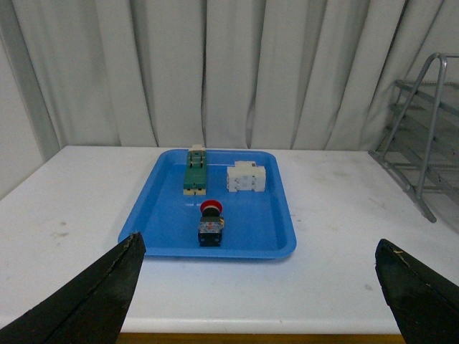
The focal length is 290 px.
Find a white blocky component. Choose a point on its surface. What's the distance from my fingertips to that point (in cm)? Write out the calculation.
Where the fingertips would meet: at (254, 236), depth ≈ 10.2 cm
White blocky component: at (247, 175), depth ≈ 57.5 cm
Forward = object depth - fingertip depth = 57.5 - 10.2 = 47.3 cm
Right of the fingertips ≈ 2.8 cm
Down from the fingertips ≈ -2.2 cm
Straight-line distance = √(forward² + right² + down²) = √(47.3² + 2.8² + (-2.2)²) = 47.4 cm
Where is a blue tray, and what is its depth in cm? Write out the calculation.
Pixel: (259, 232)
Edge pixels: (136, 201), (287, 205)
Apparent span = √((287 - 136)² + (205 - 201)²) = 151 px
Physical span ≈ 26.1 cm
Depth = focal length · physical span / apparent span = 290 · 26.1 / 151 = 50.1 cm
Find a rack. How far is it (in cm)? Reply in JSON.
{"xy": [432, 139], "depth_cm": 51.0}
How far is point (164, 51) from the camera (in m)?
0.615
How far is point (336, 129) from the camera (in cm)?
70.7
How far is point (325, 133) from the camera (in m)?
0.723
